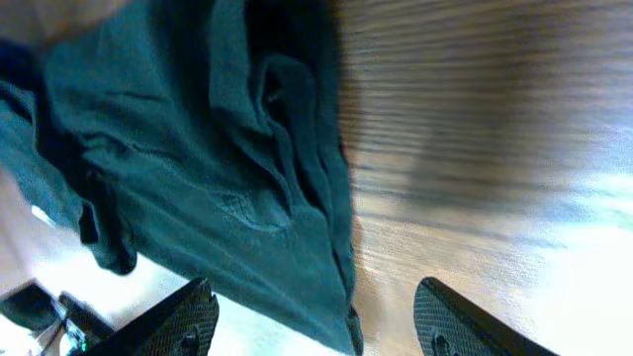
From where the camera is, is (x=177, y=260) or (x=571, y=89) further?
(x=177, y=260)

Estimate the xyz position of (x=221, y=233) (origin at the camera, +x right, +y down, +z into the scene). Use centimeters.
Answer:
(-5.3, 3.3, 18.5)

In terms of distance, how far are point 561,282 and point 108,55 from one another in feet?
0.69

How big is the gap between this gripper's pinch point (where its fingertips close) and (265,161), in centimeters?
5.0

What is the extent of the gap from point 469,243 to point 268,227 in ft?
0.25

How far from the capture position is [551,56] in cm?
7.7

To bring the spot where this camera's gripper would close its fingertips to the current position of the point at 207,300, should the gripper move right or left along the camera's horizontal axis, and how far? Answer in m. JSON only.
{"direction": "left", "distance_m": 0.030}

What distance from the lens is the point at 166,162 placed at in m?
0.14

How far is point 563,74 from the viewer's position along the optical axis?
0.254 ft

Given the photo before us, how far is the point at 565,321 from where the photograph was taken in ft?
0.33

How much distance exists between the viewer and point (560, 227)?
0.299 feet

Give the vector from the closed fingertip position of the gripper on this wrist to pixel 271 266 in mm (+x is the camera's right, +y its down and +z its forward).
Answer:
(-22, 12, 74)

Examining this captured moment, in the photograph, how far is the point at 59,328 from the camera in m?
0.60

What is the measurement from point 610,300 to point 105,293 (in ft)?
1.72

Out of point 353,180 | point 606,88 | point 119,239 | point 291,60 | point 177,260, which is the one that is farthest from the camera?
point 119,239

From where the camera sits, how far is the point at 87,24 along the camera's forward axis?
0.613 feet

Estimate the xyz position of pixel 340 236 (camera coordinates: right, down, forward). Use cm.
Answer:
(1.1, 2.5, 13.6)

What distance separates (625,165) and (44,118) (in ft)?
0.99

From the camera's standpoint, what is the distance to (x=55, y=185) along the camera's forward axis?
251mm

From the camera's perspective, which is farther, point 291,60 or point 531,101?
point 291,60

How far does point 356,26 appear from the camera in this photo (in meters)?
0.10

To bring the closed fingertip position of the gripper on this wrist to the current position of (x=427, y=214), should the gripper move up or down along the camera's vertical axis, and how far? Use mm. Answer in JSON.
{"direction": "up", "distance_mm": 22}

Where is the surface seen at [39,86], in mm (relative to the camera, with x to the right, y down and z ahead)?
(-182, -60, 210)

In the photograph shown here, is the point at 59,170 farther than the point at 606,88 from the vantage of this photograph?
Yes

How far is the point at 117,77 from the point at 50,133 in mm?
115

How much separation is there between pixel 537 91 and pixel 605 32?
1.7 centimetres

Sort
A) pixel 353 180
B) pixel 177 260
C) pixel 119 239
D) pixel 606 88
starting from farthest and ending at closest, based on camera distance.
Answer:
pixel 119 239 > pixel 177 260 > pixel 353 180 > pixel 606 88
